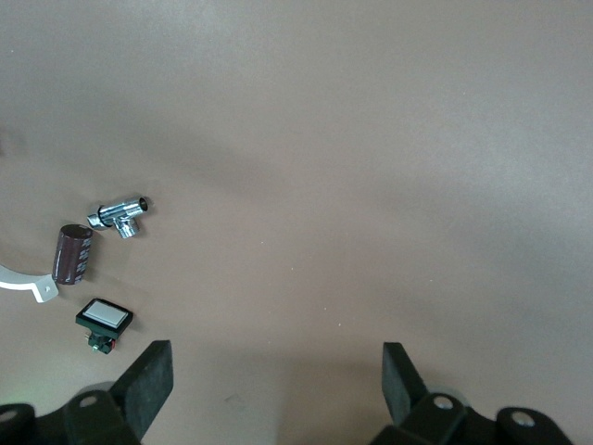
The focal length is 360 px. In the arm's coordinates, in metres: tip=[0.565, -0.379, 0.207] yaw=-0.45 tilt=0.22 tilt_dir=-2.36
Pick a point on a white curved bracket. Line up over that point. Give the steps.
White curved bracket: pixel (42, 285)
Going straight down, the gripper lands at: (304, 226)
Gap right in the picture ≈ -0.296 m
Gap up in the picture ≈ -0.068 m
Picture right, in the arm's axes = (cos(yaw), sin(yaw)) = (cos(-0.45), sin(-0.45)) = (0.900, -0.435)
Picture up, in the arm's axes = (-sin(yaw), cos(yaw)) = (0.435, 0.900)
Move = gap right * picture right + gap up * picture up = -0.296 * (0.900, -0.435) + (-0.068) * (0.435, 0.900) = (-0.296, 0.068) m
Target = tip + move = (0.565, -0.379) + (-0.296, 0.068) = (0.269, -0.311) m
Distance to move = sqrt((-0.296)^2 + 0.068^2) = 0.304 m
Lined up already (within 0.02 m)? 0.304 >= 0.02, so no
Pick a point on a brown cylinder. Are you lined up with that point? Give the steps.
Brown cylinder: pixel (72, 247)
Going straight down, the gripper lands at: (304, 226)
Gap right in the picture ≈ -0.242 m
Gap up in the picture ≈ -0.018 m
Picture right, in the arm's axes = (cos(yaw), sin(yaw)) = (cos(-0.45), sin(-0.45)) = (0.900, -0.435)
Picture up, in the arm's axes = (-sin(yaw), cos(yaw)) = (0.435, 0.900)
Move = gap right * picture right + gap up * picture up = -0.242 * (0.900, -0.435) + (-0.018) * (0.435, 0.900) = (-0.226, 0.089) m
Target = tip + move = (0.565, -0.379) + (-0.226, 0.089) = (0.339, -0.290) m
Distance to move = sqrt((-0.226)^2 + 0.089^2) = 0.243 m
Lined up (within 0.02 m)? 0.243 >= 0.02, so no
